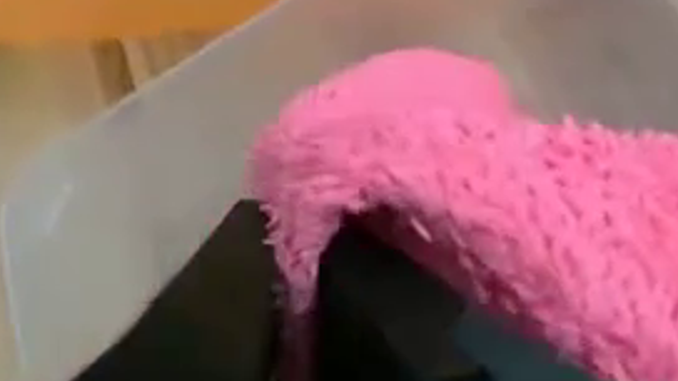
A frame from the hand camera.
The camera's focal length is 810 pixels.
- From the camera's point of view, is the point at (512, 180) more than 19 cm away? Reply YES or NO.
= NO
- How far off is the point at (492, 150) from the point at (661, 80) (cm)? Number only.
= 16.8
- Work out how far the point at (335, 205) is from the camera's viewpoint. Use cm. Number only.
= 8.8
